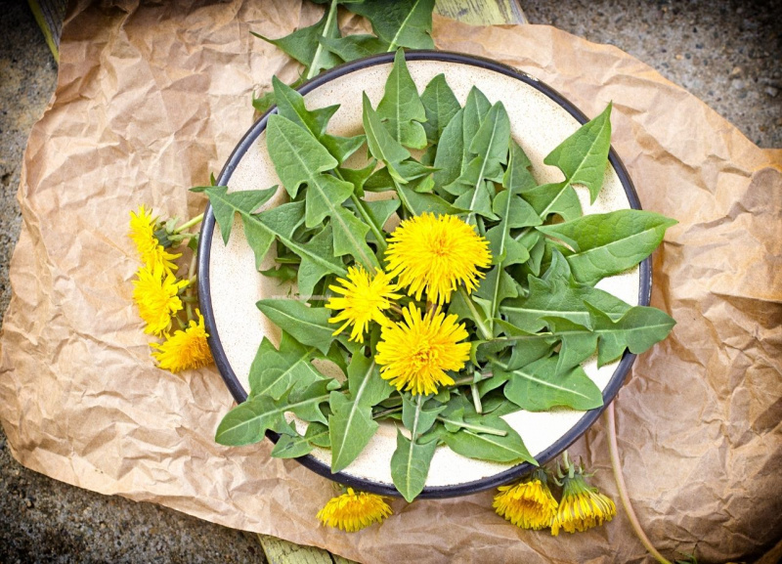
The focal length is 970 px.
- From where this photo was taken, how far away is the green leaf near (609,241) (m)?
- 0.428 m
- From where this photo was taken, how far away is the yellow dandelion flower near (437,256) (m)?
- 0.411 m
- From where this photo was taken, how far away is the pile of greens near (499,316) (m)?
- 0.438 m
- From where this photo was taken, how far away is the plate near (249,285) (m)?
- 0.447 m
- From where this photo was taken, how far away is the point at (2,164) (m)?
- 0.554 m
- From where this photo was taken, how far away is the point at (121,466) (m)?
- 0.496 m
